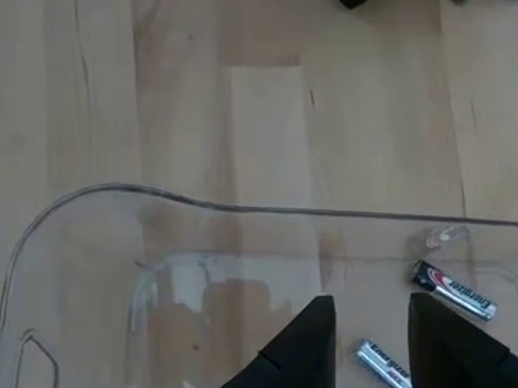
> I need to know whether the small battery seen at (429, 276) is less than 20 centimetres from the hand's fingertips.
yes
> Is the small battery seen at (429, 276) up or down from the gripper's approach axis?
down
